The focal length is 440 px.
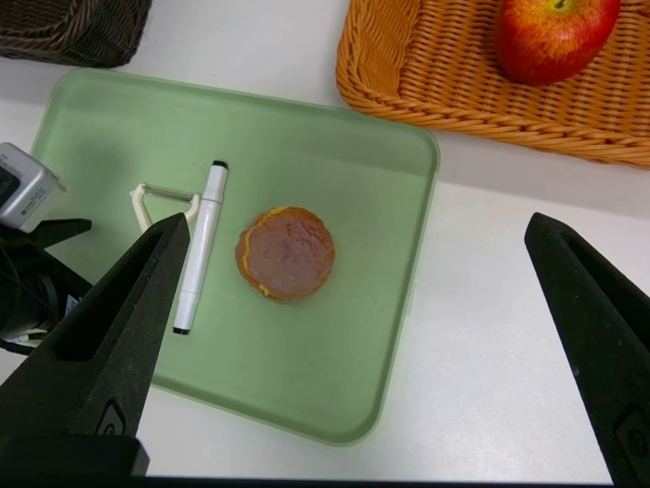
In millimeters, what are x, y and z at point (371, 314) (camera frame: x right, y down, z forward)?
(37, 57, 359)

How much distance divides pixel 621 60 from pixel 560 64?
0.09 m

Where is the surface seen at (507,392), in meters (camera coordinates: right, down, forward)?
(0.139, 0.113, 0.334)

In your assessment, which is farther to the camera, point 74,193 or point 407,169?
point 74,193

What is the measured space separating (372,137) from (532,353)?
8.63 inches

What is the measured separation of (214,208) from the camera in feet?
1.26

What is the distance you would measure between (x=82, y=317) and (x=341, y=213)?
1.011 feet

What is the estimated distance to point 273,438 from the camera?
352 mm

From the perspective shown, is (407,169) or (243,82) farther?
(243,82)

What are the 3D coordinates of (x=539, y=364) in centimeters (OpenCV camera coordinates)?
(16.3, 9.2, 33.5)

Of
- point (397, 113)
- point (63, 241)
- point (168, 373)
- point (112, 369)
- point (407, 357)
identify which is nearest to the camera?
point (112, 369)

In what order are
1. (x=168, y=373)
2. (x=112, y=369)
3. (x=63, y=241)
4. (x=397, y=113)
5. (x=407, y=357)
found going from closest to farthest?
(x=112, y=369) → (x=397, y=113) → (x=407, y=357) → (x=168, y=373) → (x=63, y=241)

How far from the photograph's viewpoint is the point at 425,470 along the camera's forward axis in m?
0.33

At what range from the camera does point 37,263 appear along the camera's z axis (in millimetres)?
297

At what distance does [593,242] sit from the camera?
0.35 meters

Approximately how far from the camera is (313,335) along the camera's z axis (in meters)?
0.36

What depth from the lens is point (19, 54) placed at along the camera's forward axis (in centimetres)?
43.2

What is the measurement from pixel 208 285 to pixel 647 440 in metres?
0.35

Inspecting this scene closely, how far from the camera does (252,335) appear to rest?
369mm

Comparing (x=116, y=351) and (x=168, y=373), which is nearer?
(x=116, y=351)

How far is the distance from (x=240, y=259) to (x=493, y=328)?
0.671 ft

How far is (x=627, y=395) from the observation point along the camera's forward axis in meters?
0.08

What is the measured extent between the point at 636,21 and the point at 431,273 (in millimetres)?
263
